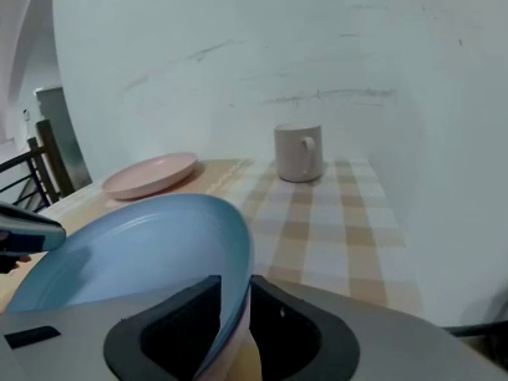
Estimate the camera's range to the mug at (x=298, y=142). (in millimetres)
282 millimetres

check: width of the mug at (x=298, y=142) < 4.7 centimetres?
No

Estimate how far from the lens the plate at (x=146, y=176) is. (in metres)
0.51 metres

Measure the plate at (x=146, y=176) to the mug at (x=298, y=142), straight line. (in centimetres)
42 centimetres

